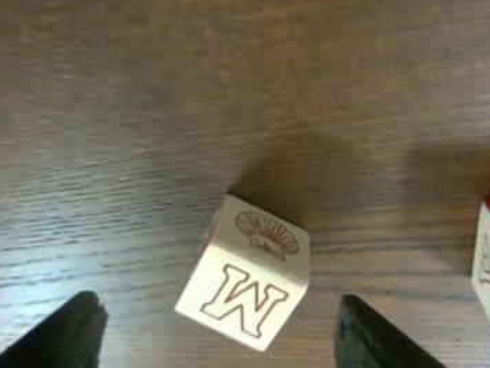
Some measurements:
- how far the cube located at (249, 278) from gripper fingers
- Approx. 1.2 inches.
